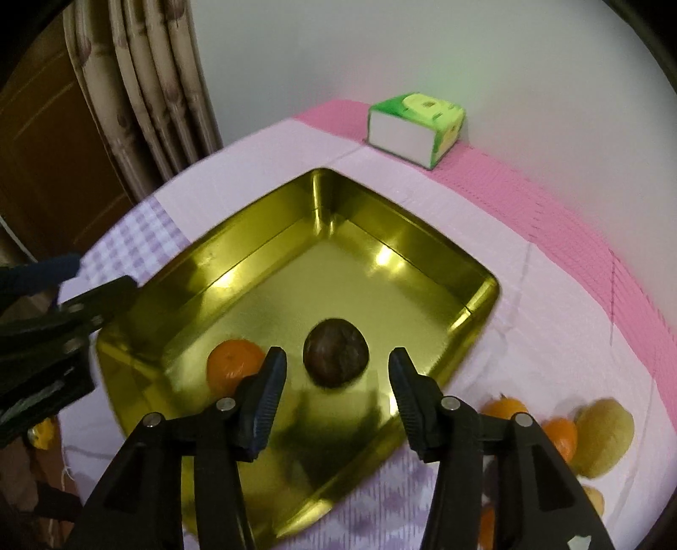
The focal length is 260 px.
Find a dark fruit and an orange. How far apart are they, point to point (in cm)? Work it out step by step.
Dark fruit: at (334, 348), depth ≈ 14.4 cm
Orange: at (233, 359), depth ≈ 13.6 cm
Gap in the image plane ≈ 5.8 cm
Depth gap = 14.4 − 13.6 = 0.8 cm
Total distance = √(gap in the image plane² + depth gap²) = √(5.8² + 0.8²) = 5.9 cm
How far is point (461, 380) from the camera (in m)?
0.16
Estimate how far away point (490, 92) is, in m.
0.24
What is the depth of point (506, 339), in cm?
17.4
